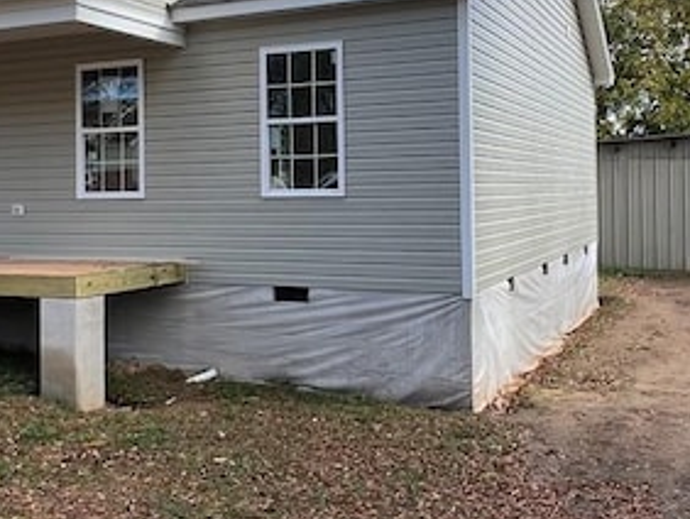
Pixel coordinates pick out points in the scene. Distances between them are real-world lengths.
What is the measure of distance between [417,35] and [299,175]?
5.31 feet

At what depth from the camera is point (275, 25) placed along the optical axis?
339 inches

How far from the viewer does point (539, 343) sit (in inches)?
427

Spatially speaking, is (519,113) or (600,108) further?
(600,108)

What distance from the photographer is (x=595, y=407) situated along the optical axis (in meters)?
8.38

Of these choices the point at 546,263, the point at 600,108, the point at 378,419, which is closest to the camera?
the point at 378,419

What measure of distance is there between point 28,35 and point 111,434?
13.6ft

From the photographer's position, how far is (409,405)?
8.39 metres

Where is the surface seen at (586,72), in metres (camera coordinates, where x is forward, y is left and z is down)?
(15.05, -3.71, -2.91)

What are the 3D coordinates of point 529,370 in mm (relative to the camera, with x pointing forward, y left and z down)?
(10128, -1852, 1099)

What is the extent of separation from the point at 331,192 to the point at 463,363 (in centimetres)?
183

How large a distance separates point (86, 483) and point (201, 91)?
4.29m

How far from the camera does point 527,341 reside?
1030cm

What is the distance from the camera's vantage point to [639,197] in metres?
18.2

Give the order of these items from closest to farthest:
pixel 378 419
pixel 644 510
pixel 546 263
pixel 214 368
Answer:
pixel 644 510 < pixel 378 419 < pixel 214 368 < pixel 546 263

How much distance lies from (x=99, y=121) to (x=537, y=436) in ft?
16.6

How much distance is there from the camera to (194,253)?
910 centimetres

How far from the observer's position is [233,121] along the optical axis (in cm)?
881

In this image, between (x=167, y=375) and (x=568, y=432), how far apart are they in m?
3.67

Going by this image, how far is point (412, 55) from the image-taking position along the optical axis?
817cm

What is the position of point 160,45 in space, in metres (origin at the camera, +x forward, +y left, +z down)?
(9.00, 1.76, -2.04)

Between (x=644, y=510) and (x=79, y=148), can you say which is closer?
(x=644, y=510)
